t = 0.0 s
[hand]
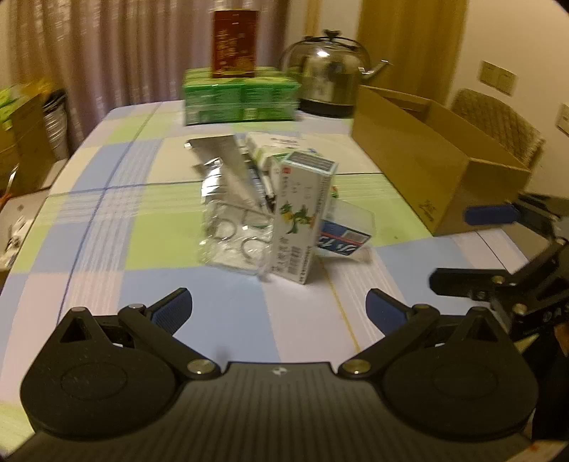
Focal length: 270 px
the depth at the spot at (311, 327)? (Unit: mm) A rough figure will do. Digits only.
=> 231
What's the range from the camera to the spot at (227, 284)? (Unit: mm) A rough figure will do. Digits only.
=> 260
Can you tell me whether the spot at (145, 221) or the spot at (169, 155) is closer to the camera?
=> spot at (145, 221)
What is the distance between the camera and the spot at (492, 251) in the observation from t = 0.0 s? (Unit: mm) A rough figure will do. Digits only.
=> 333
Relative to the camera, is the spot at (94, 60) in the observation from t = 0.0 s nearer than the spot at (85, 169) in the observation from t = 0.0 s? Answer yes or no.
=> No
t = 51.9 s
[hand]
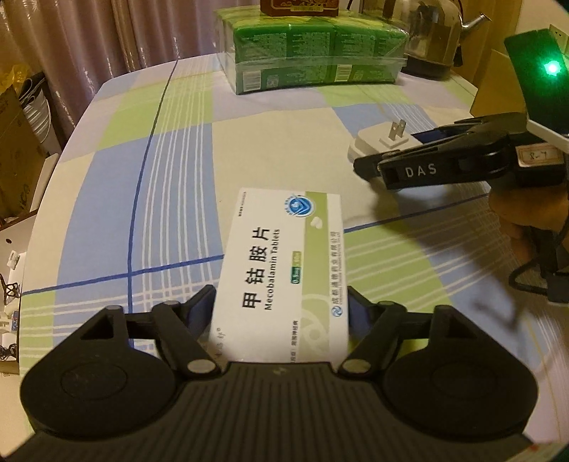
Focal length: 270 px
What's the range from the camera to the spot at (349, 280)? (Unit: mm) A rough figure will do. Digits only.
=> 169
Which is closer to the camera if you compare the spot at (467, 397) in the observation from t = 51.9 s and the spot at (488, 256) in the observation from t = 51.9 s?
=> spot at (467, 397) in the observation from t = 51.9 s
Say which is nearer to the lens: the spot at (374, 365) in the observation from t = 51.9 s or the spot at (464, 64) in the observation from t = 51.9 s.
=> spot at (374, 365) in the observation from t = 51.9 s
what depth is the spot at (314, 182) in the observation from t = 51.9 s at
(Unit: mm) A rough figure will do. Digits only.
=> 217
